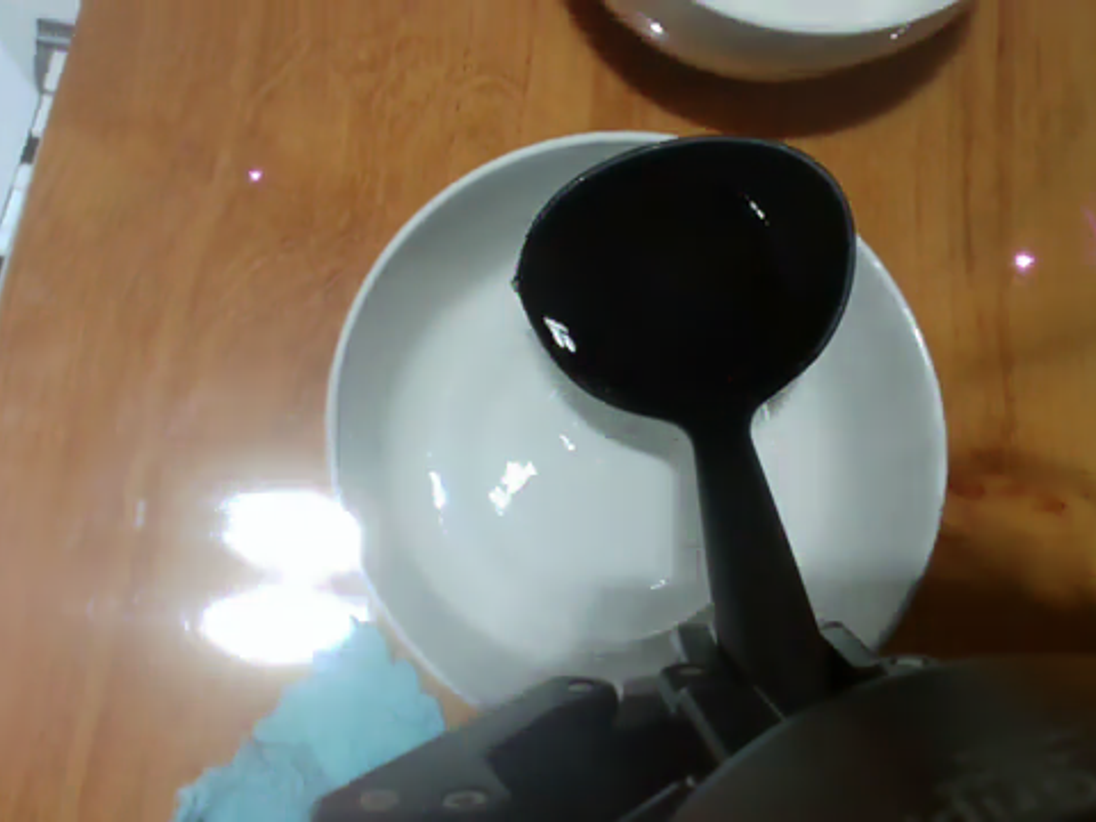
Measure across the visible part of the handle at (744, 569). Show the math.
True size: about 1.4 cm
Edges: (712, 582), (791, 553)
Apparent size = sqrt((791 - 712)^2 + (582 - 553)^2) = 84 px
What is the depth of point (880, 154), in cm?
42.2
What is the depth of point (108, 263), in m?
0.363
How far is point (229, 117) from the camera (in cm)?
37.9
